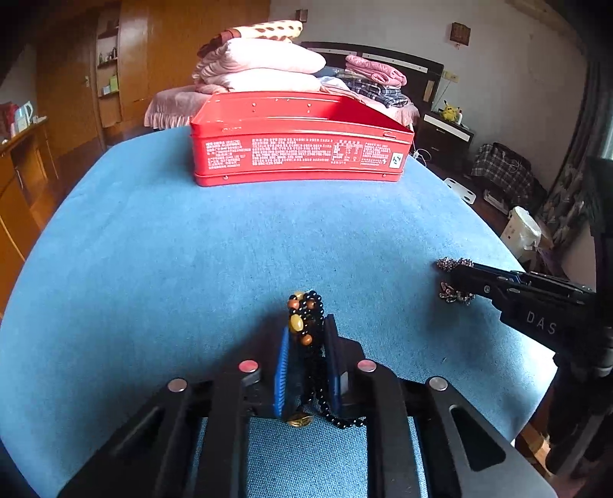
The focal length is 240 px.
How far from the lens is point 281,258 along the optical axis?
161 millimetres

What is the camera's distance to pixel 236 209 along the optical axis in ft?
0.637

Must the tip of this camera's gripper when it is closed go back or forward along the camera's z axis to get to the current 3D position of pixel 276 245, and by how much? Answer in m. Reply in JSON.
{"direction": "forward", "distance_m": 0.038}

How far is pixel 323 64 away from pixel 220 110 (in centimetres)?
118.8

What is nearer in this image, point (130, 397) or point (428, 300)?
point (130, 397)

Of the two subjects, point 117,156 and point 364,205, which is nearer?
point 364,205

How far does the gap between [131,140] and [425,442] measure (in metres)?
0.555

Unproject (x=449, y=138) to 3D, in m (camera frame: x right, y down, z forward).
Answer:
(1.239, -1.056, 1.555)

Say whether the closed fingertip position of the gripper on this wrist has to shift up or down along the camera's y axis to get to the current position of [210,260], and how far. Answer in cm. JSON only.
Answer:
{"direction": "up", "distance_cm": 3.5}

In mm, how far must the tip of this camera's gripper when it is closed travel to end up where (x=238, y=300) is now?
42

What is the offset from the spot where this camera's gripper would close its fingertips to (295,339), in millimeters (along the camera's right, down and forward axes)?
(-5, 3, -21)

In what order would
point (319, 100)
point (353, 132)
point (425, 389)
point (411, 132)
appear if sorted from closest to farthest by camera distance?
point (425, 389) → point (353, 132) → point (411, 132) → point (319, 100)

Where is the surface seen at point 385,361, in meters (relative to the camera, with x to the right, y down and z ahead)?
(0.044, 0.056, 0.117)

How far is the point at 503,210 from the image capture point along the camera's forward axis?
1.423 m

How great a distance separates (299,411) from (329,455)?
28mm

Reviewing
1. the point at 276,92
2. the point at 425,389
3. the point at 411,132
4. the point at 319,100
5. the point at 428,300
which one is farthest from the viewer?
the point at 319,100

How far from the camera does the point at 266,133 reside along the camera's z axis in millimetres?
191

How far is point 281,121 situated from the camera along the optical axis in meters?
0.186

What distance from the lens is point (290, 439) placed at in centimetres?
8.6

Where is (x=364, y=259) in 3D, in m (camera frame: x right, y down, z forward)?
(0.043, -0.001, 0.169)

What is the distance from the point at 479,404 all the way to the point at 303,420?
0.111m

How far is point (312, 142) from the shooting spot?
0.209 meters

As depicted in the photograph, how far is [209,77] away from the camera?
0.886 meters

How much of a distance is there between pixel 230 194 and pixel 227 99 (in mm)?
247

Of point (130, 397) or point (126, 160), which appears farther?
point (126, 160)

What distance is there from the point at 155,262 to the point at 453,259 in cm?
24.4

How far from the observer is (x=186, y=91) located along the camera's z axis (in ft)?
3.601
